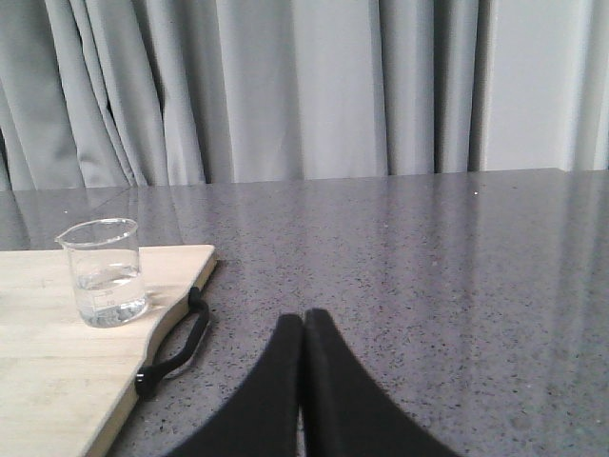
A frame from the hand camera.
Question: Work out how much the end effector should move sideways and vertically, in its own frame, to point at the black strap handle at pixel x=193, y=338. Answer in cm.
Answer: left: 7.2, down: 10.7

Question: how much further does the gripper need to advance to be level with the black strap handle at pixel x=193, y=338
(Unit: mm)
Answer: 158

